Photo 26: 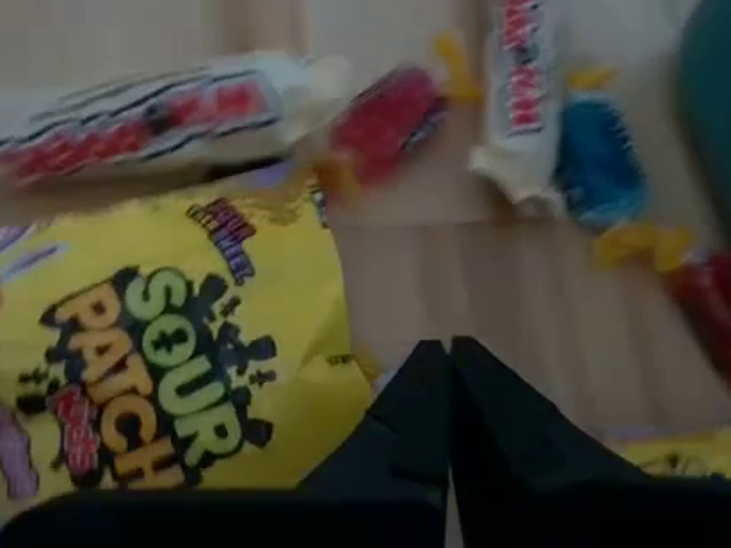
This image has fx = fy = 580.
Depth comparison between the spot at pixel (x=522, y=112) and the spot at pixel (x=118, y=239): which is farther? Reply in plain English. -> The spot at pixel (x=522, y=112).
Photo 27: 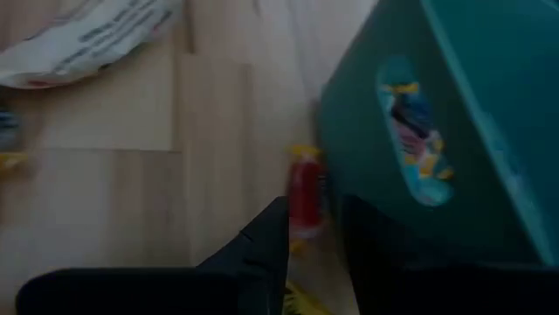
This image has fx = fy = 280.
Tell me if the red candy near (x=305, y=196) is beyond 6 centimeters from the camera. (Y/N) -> Y
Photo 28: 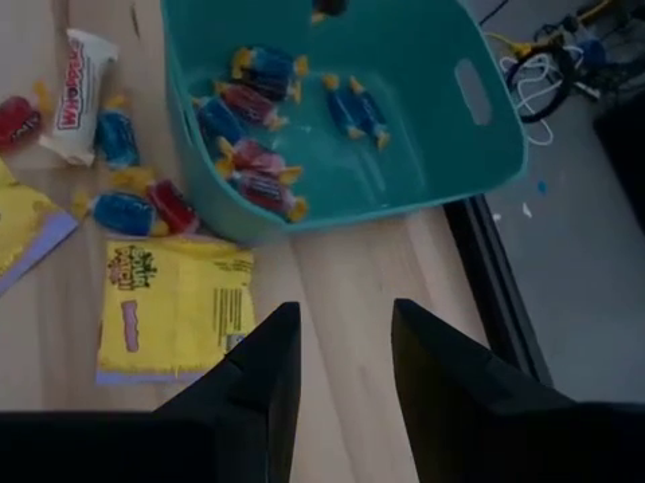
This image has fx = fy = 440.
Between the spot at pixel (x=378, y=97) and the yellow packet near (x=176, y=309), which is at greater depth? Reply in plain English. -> The spot at pixel (x=378, y=97) is farther.
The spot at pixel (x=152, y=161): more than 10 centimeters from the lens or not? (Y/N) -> Y
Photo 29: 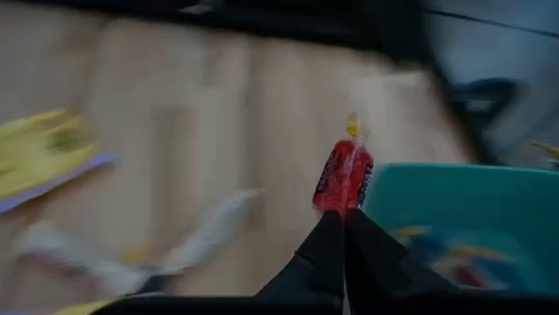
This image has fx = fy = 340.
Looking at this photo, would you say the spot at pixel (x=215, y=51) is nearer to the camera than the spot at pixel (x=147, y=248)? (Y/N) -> N
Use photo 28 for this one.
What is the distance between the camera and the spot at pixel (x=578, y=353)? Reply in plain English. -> Approximately 157.8 centimeters.
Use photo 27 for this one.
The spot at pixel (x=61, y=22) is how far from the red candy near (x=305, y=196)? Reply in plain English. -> That's roughly 11.1 centimeters.
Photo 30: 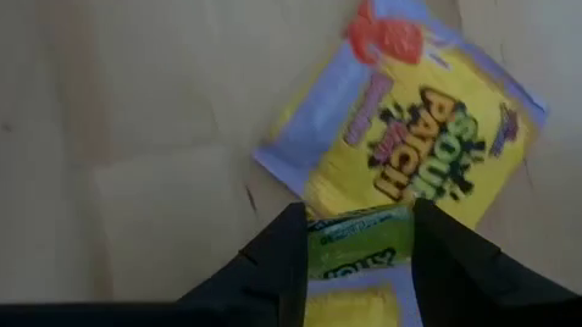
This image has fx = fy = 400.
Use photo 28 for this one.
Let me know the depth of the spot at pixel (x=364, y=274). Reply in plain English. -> 28.9 centimeters, roughly.
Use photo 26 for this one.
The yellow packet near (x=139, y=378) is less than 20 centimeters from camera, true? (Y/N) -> Y
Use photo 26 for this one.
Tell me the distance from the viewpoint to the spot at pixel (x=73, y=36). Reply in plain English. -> About 13.6 centimeters from the camera.
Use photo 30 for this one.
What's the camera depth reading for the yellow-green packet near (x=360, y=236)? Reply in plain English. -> Roughly 9.4 centimeters from the viewpoint.
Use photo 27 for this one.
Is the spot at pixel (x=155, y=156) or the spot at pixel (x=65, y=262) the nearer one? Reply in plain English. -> The nearer one is the spot at pixel (x=65, y=262).
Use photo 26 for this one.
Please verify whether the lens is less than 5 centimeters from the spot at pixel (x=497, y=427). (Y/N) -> N
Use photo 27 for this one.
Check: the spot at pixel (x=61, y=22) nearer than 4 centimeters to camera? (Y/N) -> N
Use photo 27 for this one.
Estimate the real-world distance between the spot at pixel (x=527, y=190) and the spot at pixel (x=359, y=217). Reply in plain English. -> Roughly 19.7 centimeters.
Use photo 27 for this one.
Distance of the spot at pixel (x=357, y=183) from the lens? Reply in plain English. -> Close to 11.0 centimeters.
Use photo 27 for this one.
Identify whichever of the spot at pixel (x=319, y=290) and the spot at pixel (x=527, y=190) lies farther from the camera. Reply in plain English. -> My answer is the spot at pixel (x=527, y=190).
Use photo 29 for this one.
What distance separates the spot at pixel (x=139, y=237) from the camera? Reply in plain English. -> Roughly 23.6 centimeters.
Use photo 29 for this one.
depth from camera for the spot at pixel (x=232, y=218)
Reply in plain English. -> I'd say 25.3 centimeters.
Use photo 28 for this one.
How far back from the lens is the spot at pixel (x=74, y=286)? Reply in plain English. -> Somewhere near 21.0 centimeters.
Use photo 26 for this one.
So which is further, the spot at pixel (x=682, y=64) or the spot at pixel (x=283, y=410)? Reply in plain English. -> The spot at pixel (x=682, y=64) is deeper.
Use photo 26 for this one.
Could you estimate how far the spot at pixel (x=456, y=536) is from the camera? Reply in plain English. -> It's about 11.1 centimeters away.
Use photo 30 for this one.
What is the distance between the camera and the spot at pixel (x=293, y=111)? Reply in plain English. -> Roughly 13.3 centimeters from the viewpoint.
